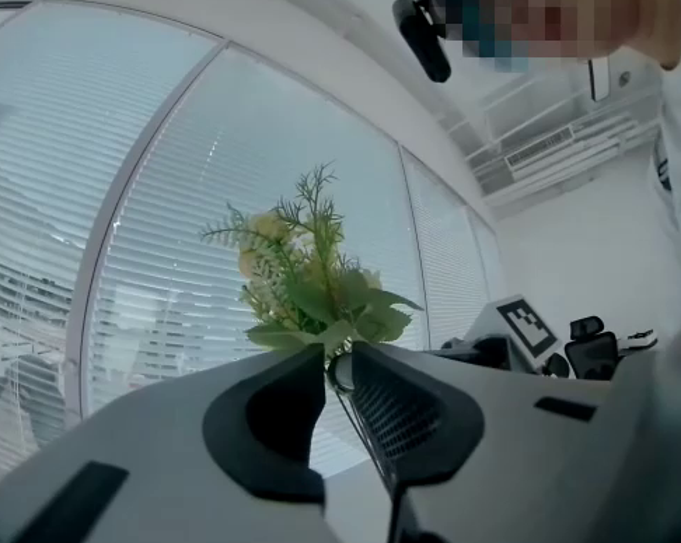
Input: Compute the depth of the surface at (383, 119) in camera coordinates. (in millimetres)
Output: 1076 millimetres
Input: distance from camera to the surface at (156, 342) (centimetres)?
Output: 32.5 centimetres
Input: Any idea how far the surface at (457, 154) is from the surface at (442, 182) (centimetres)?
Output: 116.5 centimetres
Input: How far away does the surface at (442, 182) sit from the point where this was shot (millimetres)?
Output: 1440 millimetres
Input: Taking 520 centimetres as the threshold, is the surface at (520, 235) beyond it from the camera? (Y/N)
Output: N
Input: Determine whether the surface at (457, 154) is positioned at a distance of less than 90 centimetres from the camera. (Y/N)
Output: N
